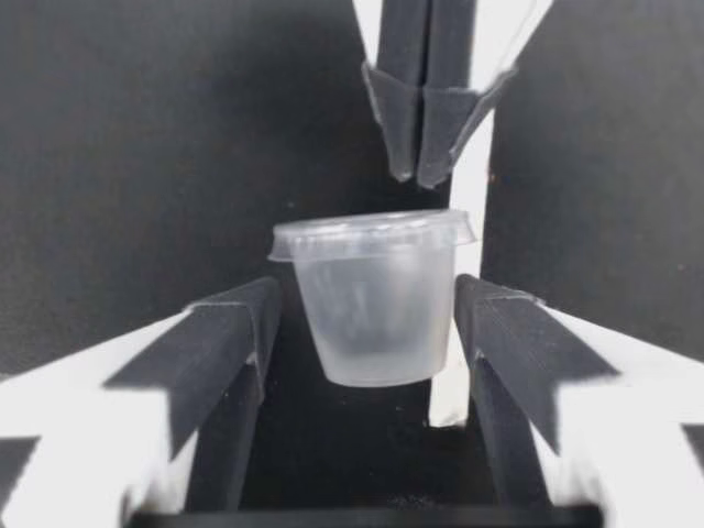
How much is the distance from point x=361, y=175 to point x=317, y=121? Use cm.
Answer: 1.9 cm
Distance of point x=417, y=59 from the lens? Use cm.
Answer: 12.7 cm
Point x=317, y=121 is how far from the camera? Use cm.
Answer: 18.3 cm
Give the depth of point x=9, y=292 relative to the camera. Use cm.
Answer: 16.6 cm
What's the z-distance of point x=48, y=216 from the camera? Use cm.
Answer: 17.2 cm
Say how far point x=48, y=216 is from point x=417, y=59. Use cm.
Answer: 10.1 cm
the depth at point x=389, y=394? Use cm.
Answer: 16.6 cm
